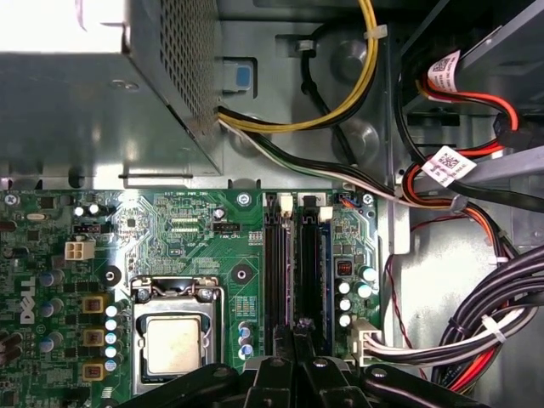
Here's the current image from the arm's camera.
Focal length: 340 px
(1) Depth reading at the spot at pixel 199,14?
Options: 12.5 inches | 5.0 inches | 3.1 inches | 7.9 inches
Solution: 5.0 inches
(2) How far does the spot at pixel 185,31 lie from the point of view of this shot?
Options: 4.0 inches | 6.2 inches
Solution: 4.0 inches
(3) Is it more than 20 inches from the camera to the spot at pixel 106,182?
Options: Yes | No
Solution: No
(4) Please determine how far apart the spot at pixel 262,214 and the spot at pixel 185,31 are.
Options: 7.9 inches | 4.4 inches
Solution: 4.4 inches
(5) What's the depth to the spot at pixel 262,214?
Options: 16.0 inches | 3.7 inches | 1.8 inches | 7.7 inches
Solution: 7.7 inches
(6) What's the 3D distance the spot at pixel 106,182 to the spot at pixel 391,167?
Options: 10.8 inches | 6.8 inches
Solution: 6.8 inches
(7) Which is closest to the camera between the spot at pixel 254,178 and the spot at pixel 181,139?
Options: the spot at pixel 181,139 | the spot at pixel 254,178
Solution: the spot at pixel 181,139
(8) From the camera, how far is the spot at pixel 391,167?
Options: 31.7 inches | 8.2 inches | 16.1 inches | 4.2 inches
Solution: 8.2 inches
